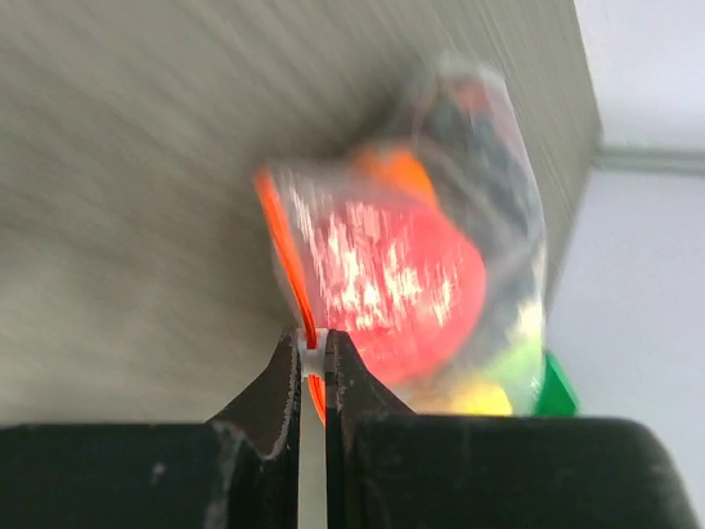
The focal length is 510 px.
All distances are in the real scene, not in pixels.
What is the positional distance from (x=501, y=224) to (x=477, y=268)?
0.036 metres

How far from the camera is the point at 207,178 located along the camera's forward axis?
21.8 centimetres

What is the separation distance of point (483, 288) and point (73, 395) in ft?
0.641

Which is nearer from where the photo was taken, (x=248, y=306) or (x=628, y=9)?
(x=248, y=306)

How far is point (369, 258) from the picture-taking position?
0.695 ft

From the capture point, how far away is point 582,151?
0.683 m

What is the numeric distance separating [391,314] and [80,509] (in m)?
0.196

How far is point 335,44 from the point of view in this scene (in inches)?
10.52

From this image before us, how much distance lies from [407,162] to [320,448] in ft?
0.611

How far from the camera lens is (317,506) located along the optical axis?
12.89 inches

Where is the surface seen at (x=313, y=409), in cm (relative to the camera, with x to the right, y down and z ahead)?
(-2.4, 8.9, 30.7)

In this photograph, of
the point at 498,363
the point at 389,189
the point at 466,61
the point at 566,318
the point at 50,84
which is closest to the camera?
the point at 50,84

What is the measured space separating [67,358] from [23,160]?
0.236ft

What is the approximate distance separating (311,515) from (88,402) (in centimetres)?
19.2

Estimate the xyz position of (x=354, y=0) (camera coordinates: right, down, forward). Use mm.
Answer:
(1, -141, 273)

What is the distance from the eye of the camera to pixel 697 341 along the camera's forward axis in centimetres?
65.5

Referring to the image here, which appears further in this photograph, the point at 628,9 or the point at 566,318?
the point at 566,318

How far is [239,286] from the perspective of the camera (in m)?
0.242

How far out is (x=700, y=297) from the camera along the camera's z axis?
0.672m

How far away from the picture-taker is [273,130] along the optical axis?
0.797ft

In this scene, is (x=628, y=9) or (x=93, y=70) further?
(x=628, y=9)

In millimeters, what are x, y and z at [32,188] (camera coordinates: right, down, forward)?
(-106, -25, 163)

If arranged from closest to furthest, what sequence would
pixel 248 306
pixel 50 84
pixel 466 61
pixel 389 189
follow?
pixel 50 84
pixel 389 189
pixel 248 306
pixel 466 61
